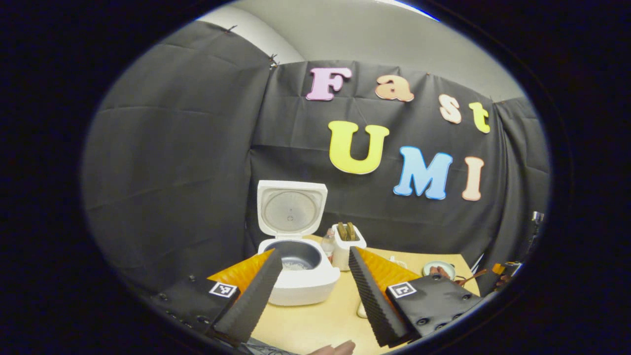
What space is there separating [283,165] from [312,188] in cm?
56.6

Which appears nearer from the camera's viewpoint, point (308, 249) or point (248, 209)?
point (308, 249)

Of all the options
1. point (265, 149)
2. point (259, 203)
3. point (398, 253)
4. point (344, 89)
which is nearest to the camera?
point (259, 203)

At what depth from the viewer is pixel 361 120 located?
3.061ft

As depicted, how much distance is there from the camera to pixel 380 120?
2.938 feet

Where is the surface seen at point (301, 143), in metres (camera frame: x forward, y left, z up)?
(1.054, 0.107, 0.278)

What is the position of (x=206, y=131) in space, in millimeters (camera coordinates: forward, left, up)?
(712, 646, 317)

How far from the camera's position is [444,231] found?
0.797m

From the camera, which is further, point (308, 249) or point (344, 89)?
point (344, 89)

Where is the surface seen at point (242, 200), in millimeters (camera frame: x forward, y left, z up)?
(1114, 576, -187)

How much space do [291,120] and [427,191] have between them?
1100mm

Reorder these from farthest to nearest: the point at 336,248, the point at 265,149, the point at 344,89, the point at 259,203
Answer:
the point at 265,149
the point at 344,89
the point at 336,248
the point at 259,203

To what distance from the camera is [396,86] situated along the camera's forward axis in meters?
0.820

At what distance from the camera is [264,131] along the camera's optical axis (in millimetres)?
1128

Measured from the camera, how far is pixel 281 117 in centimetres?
109.0

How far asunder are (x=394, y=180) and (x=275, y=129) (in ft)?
3.033

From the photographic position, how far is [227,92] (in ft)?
2.507

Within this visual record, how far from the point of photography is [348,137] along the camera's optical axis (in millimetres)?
955

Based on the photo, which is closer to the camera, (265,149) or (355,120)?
(355,120)

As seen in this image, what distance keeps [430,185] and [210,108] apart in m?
1.470

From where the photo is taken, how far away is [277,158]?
1.107 metres

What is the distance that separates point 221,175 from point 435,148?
141.8cm

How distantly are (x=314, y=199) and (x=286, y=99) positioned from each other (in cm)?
95.1
